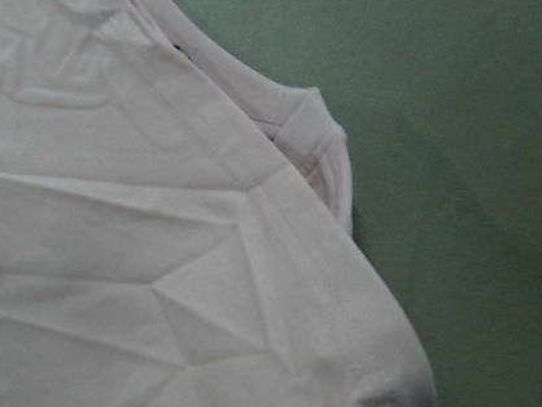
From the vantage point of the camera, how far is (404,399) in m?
0.17

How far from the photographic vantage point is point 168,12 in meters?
0.27

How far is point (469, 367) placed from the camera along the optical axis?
21.6 cm

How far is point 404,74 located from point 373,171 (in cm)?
4.4

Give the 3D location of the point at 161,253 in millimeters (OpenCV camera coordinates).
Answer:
(-44, 20, 237)

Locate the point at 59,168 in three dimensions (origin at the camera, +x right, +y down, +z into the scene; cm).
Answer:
(-8.9, -1.5, 24.8)

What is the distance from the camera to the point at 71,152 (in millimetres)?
250

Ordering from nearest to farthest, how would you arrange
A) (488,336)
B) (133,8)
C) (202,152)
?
(488,336) → (202,152) → (133,8)

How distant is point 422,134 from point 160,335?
13.0 cm

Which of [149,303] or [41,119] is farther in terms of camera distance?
[41,119]

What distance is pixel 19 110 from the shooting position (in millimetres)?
258

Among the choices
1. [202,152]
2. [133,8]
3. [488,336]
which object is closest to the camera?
[488,336]

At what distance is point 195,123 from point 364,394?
5.17 inches

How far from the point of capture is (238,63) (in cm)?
25.6

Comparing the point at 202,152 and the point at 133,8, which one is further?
the point at 133,8

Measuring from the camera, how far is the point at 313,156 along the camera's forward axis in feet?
0.79

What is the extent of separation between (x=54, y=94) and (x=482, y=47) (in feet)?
0.59

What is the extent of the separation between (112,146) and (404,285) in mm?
131

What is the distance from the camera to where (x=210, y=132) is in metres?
0.25

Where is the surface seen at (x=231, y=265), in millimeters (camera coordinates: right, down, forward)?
(-15, 24, 227)

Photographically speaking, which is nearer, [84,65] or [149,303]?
[149,303]

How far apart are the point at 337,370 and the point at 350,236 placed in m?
0.06

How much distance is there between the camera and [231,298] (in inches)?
8.73
